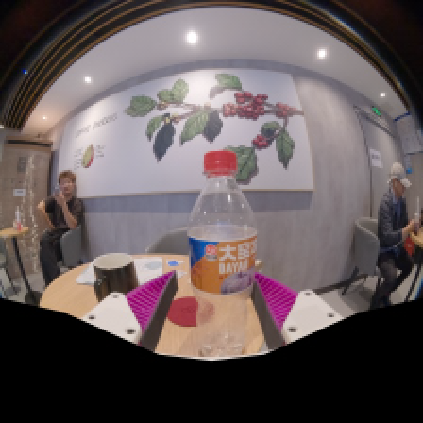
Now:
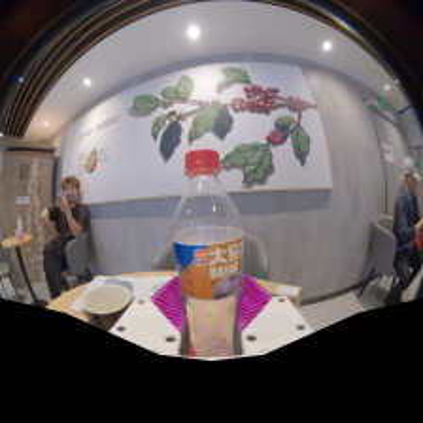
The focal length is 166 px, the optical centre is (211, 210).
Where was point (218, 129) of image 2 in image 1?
[208, 132]
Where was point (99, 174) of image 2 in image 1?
[95, 169]
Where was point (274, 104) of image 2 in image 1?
[262, 110]
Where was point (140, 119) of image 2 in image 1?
[136, 119]
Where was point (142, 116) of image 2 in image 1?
[138, 116]
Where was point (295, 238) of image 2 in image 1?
[276, 235]
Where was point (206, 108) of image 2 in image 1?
[198, 112]
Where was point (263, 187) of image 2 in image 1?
[246, 187]
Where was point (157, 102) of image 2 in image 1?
[153, 104]
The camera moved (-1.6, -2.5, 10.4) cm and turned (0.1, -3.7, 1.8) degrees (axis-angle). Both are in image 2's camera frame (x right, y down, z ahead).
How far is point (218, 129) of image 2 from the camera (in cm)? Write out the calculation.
Same point in image 1: (208, 132)
Lens distortion: too large to triangulate
Depth ≈ 111.3 cm
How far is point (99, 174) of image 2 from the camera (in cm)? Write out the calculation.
Same point in image 1: (95, 169)
Lens distortion: too large to triangulate
Depth ≈ 135.6 cm
